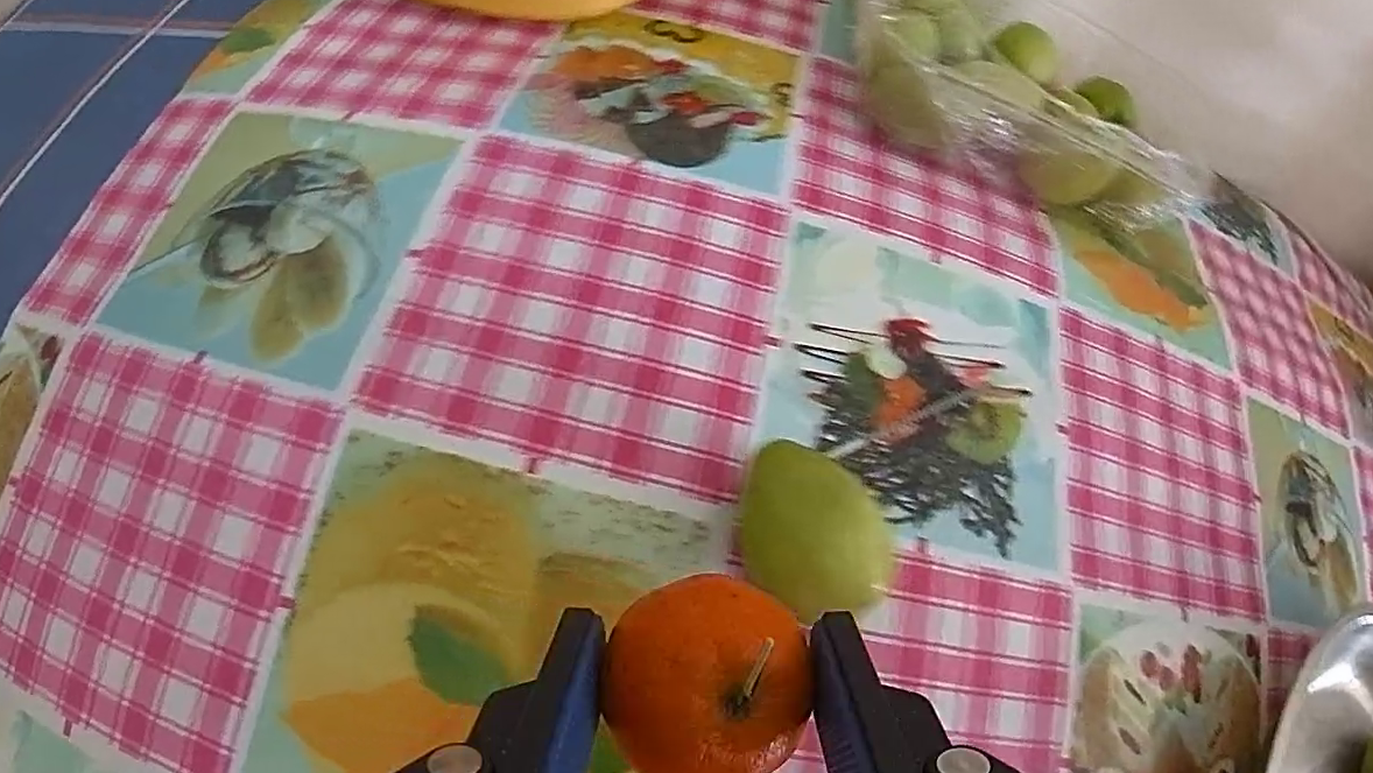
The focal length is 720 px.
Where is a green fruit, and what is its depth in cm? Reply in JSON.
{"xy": [812, 532], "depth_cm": 17.8}
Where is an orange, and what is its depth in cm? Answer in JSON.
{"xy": [709, 679], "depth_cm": 10.1}
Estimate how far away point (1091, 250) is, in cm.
29.8
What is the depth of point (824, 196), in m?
0.272
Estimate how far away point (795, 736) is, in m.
0.105
